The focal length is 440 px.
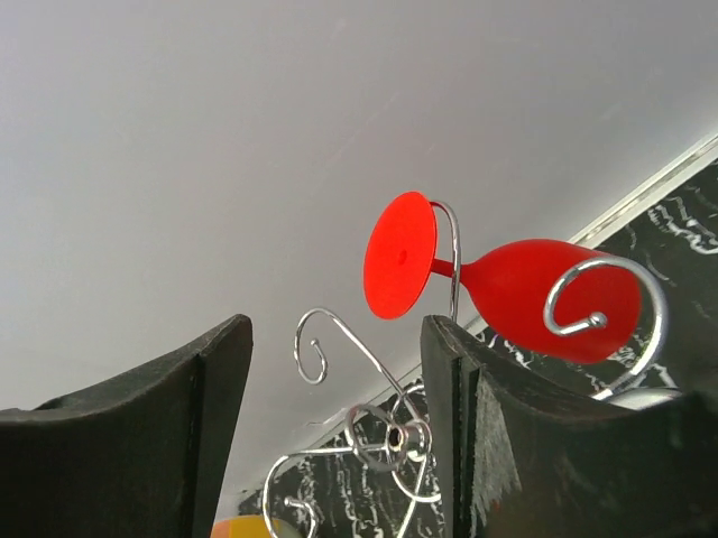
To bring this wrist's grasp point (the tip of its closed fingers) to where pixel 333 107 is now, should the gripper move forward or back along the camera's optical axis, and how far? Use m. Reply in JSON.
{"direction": "forward", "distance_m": 0.237}

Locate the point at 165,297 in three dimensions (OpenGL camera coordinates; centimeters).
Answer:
(-22.9, -2.9, -51.9)

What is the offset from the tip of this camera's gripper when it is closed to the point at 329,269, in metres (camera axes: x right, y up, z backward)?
(-0.029, 0.021, -0.382)

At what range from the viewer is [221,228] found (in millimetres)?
461

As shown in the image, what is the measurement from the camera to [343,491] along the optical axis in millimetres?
723

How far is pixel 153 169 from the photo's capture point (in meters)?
0.400

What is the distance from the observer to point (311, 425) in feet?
2.666

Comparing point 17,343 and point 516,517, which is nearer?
point 516,517

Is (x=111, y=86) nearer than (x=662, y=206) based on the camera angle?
Yes

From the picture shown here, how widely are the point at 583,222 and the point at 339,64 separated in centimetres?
35.2

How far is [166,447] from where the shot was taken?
3.04 inches

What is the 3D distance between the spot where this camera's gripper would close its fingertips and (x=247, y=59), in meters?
0.283

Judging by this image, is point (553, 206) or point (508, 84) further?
point (553, 206)

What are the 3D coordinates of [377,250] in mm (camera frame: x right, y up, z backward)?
(11, 14, -274)

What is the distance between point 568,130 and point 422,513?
50.8cm

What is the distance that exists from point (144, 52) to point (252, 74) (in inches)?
3.18

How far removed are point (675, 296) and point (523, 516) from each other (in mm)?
466

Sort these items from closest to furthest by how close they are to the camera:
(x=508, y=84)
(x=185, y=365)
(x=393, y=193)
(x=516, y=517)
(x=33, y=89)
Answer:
(x=516, y=517), (x=185, y=365), (x=33, y=89), (x=508, y=84), (x=393, y=193)

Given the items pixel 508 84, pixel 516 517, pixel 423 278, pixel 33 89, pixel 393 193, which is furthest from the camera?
pixel 393 193

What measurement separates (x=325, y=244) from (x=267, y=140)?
14.3cm

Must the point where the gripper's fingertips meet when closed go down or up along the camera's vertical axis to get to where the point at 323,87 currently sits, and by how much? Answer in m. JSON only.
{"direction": "up", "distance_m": 0.174}

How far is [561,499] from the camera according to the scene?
0.059 meters

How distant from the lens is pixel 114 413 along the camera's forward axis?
0.209ft

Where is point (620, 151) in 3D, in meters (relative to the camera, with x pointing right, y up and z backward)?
(0.281, 0.131, -0.470)

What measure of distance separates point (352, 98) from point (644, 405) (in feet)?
1.269

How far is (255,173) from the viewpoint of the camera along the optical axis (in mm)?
421

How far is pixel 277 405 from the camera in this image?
2.432 ft
